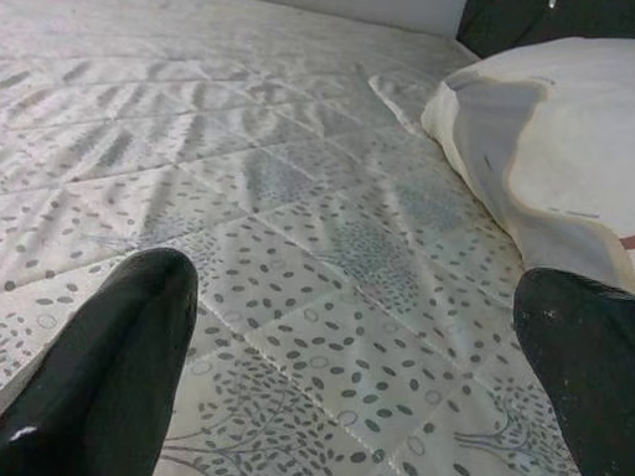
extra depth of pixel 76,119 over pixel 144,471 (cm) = 41.3
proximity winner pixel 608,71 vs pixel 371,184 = pixel 608,71
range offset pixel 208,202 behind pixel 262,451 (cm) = 17.9
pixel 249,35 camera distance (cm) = 94.1
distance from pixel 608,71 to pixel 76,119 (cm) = 47.6
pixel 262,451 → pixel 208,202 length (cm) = 22.7
